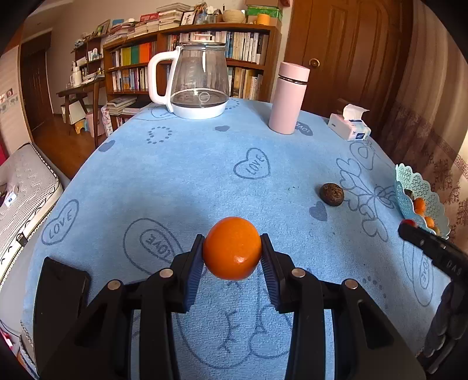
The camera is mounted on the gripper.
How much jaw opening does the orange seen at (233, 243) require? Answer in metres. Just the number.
0.034

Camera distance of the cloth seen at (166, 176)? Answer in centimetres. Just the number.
24.3

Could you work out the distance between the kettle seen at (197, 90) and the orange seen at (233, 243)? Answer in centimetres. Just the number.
36.3

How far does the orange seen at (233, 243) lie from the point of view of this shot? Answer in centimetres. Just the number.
9.9

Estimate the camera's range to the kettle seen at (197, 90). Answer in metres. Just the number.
0.347

